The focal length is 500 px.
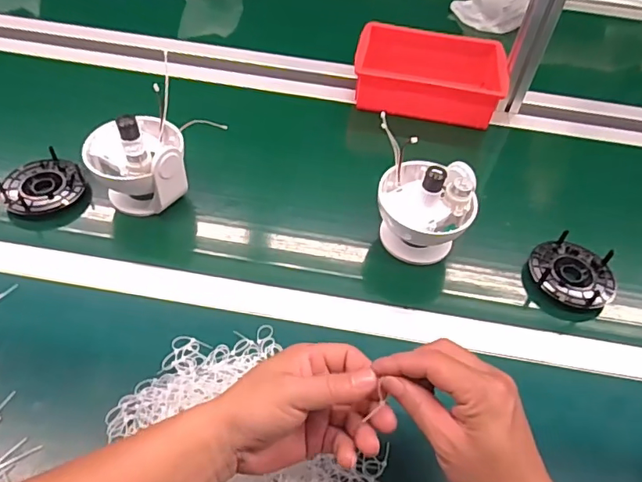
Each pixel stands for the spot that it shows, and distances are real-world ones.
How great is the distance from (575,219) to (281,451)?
1.64 meters

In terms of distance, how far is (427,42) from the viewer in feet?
2.84

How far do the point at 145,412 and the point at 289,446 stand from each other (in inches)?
6.50

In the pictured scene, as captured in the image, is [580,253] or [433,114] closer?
[580,253]

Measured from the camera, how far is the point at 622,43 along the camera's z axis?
1.38 meters

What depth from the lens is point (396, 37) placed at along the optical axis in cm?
86.6

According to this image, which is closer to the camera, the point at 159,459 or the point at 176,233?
the point at 159,459

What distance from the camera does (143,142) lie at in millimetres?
615

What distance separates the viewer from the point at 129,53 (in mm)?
1118

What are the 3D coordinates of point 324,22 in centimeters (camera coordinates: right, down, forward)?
(1.0, -53.0, 121.0)

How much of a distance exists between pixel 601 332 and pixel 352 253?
1.042 feet

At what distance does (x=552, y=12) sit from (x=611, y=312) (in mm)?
426

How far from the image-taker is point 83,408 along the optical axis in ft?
1.57

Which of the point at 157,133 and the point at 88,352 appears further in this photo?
the point at 157,133

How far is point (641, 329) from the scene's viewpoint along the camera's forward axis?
1.892 ft

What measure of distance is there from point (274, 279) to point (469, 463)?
1.425 ft

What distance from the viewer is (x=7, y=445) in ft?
1.47

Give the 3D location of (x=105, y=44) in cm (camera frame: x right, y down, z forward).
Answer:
(-47.8, -43.7, 111.1)

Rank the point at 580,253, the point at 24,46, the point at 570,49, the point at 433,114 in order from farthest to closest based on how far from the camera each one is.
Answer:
the point at 570,49, the point at 24,46, the point at 433,114, the point at 580,253

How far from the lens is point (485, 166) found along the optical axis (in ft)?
3.04

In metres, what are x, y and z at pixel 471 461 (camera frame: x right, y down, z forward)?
(0.097, 0.142, 0.317)

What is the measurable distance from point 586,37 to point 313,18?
2.691 ft

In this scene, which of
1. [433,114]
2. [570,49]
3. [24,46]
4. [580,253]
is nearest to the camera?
[580,253]
